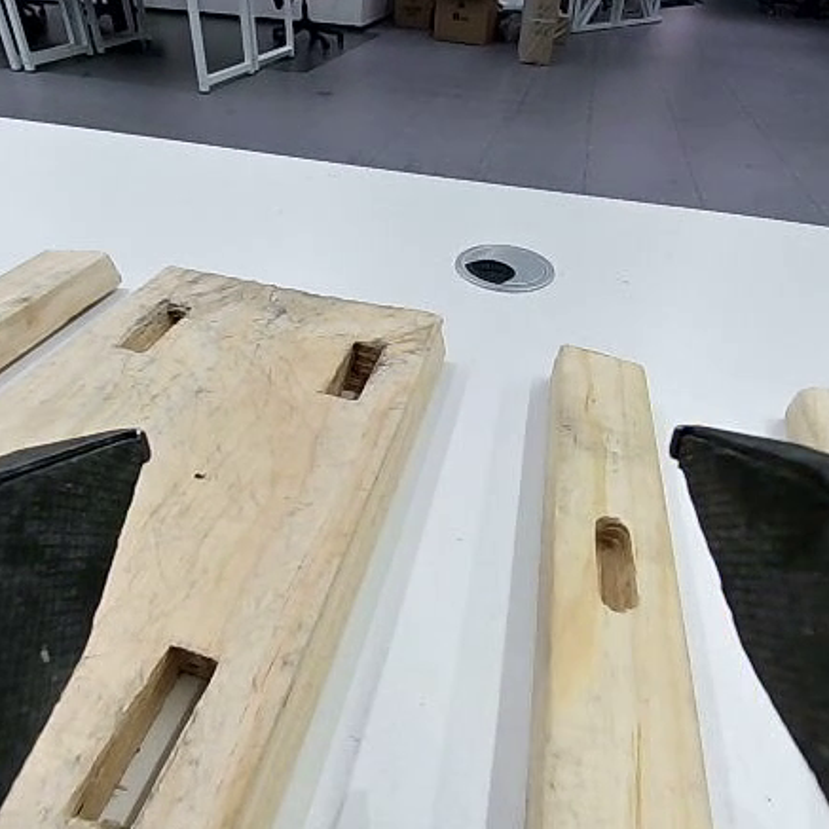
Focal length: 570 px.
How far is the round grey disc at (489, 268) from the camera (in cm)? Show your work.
Physical span ≈ 5.9 cm
Endpoints: (456, 268), (552, 268)
Span in the image = 552 - 456 = 96 px
Depth = focal length × physical span / span in the image = 570 × 5.9 / 96 = 35.0 cm
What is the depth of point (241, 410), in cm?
20.2
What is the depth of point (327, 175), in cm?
44.8
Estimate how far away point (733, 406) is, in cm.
25.4
